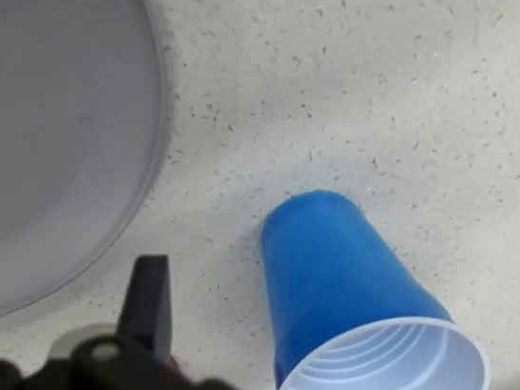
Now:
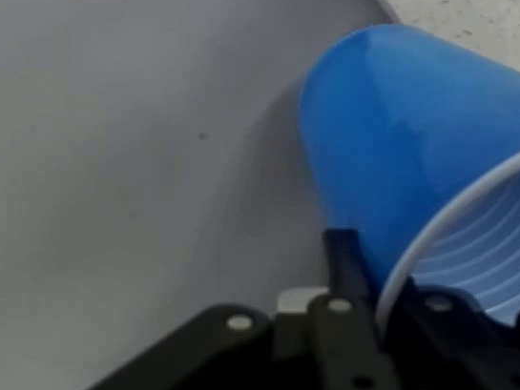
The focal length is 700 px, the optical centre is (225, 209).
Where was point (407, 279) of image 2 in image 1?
on the gripper
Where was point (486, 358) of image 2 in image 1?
on the gripper
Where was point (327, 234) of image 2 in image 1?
on the gripper
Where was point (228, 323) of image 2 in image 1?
on the gripper
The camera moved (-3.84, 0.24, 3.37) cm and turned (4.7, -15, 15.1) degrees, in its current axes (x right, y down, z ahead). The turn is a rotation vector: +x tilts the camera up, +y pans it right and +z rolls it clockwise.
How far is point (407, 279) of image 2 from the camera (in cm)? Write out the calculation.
In image 1: it moves with the camera, so can't triangulate
Depth ≈ 14.0 cm
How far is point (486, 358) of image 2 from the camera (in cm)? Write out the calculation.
In image 1: it moves with the camera, so can't triangulate
Depth ≈ 10.5 cm
